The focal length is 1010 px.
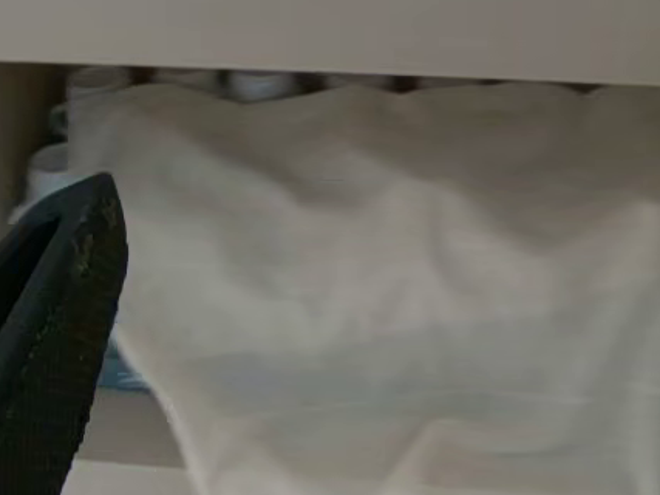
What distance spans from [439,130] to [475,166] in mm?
53

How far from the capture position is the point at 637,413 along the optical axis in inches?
31.10

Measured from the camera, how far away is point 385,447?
854 mm

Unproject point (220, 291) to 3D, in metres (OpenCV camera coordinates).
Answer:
(-0.090, 0.035, 0.854)

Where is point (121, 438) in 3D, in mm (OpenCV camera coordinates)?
(-179, 165, 895)

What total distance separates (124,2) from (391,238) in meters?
0.307

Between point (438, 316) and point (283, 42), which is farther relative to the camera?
point (438, 316)

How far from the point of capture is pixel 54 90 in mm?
1012

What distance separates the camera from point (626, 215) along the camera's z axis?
2.509 feet

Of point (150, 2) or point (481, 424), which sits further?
point (481, 424)

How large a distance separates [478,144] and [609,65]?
28.3 cm

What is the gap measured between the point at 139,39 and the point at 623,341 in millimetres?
433

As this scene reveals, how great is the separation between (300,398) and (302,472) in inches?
2.45

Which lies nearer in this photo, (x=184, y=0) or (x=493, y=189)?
(x=184, y=0)

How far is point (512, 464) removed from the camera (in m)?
0.824

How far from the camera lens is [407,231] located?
0.805m

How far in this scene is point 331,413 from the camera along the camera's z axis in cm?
86.6

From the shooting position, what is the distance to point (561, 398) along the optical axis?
2.653 ft

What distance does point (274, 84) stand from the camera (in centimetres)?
94.5

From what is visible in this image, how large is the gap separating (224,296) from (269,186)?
0.326ft

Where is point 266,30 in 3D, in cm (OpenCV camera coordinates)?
(-3.5, -12.7, 58.8)
